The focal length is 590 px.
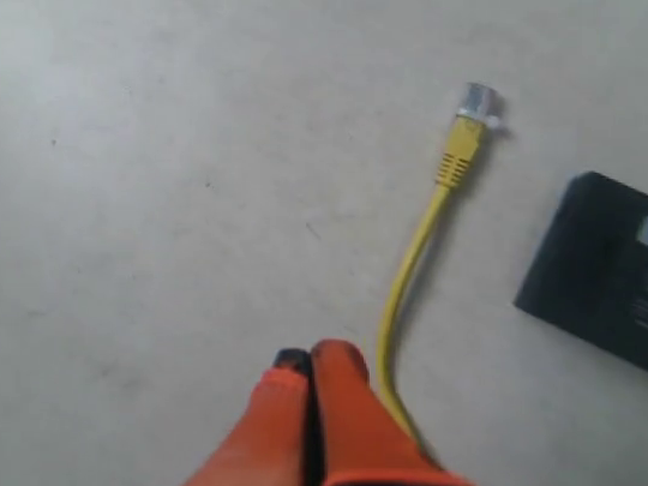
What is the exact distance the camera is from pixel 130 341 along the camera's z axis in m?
0.249

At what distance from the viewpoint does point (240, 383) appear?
0.242 m

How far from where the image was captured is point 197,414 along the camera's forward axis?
0.798ft

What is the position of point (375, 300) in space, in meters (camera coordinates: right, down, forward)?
(0.020, 0.023, 0.237)

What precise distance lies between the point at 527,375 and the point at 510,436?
0.024 meters

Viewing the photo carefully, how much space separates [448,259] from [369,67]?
0.277 ft

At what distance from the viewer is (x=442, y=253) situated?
235mm

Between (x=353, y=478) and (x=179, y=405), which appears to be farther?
(x=179, y=405)

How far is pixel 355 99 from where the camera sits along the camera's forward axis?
24.3 centimetres

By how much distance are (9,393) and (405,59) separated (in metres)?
0.219

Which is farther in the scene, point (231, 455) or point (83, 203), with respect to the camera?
point (83, 203)

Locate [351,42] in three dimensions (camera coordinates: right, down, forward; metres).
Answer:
(0.011, -0.083, 0.244)

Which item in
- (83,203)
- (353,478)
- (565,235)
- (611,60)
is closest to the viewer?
(353,478)

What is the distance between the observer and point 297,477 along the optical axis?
74mm

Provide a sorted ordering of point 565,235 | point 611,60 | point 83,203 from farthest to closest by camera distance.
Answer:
point 83,203
point 611,60
point 565,235

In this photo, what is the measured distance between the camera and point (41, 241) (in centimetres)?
25.5

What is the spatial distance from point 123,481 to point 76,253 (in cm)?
9.7

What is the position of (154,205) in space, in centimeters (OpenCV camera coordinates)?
(-7.2, -1.6, 25.0)

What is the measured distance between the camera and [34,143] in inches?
10.13

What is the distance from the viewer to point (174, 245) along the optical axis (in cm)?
24.8

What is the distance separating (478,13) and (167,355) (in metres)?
0.188

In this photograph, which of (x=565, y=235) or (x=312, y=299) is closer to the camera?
(x=565, y=235)

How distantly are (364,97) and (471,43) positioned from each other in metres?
0.047
